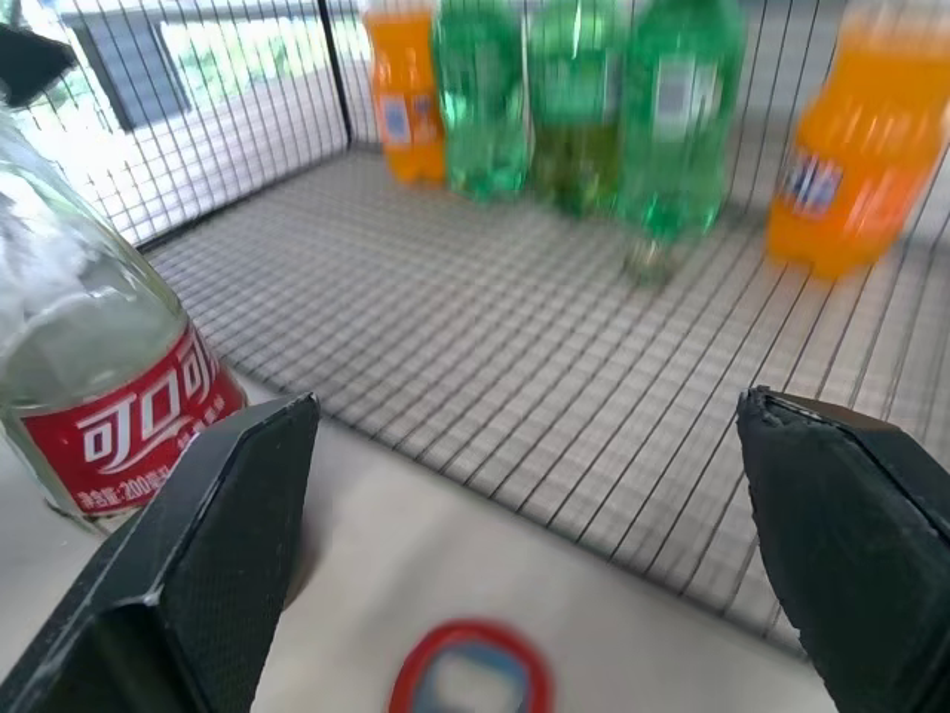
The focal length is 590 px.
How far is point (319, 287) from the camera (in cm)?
35.1
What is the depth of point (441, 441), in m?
0.247
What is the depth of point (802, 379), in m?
0.251
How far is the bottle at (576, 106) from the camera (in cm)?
33.5
